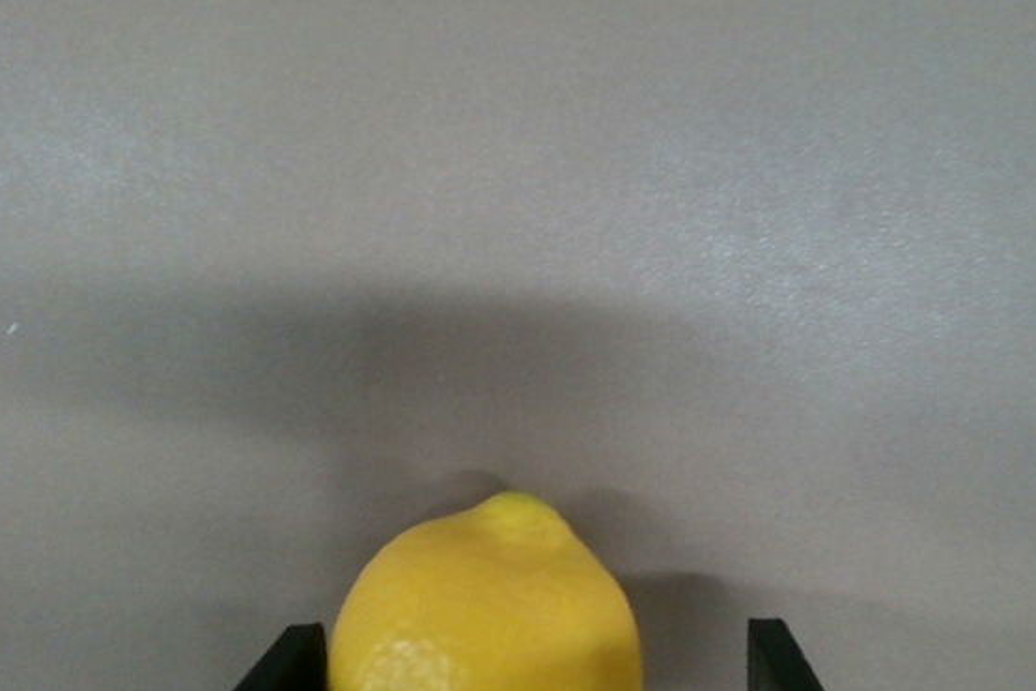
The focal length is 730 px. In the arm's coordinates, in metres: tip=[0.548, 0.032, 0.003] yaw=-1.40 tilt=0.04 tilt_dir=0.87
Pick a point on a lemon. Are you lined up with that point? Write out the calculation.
Lemon: at (486, 667)
Going straight down, the gripper lands at: (537, 635)
Gap right in the image ~ -0.005 m
Gap up in the image ~ 0.013 m, ignoring height (the point only appears below the landing spot because of the viewpoint)
Image right, in the arm's axes = (cos(yaw), sin(yaw)) = (cos(-1.40), sin(-1.40)) = (0.170, -0.985)
Image up, in the arm's axes = (-sin(yaw), cos(yaw)) = (0.985, 0.170)
Move = gap right * image right + gap up * image up = -0.005 * (0.170, -0.985) + 0.013 * (0.985, 0.170) = (0.012, 0.007) m
Target = tip + move = (0.548, 0.032) + (0.012, 0.007) = (0.560, 0.039) m
Length of the move = sqrt(0.012**2 + 0.007**2) = 0.014 m
Lined up (within 0.02 m)? 0.014 < 0.02, so yes
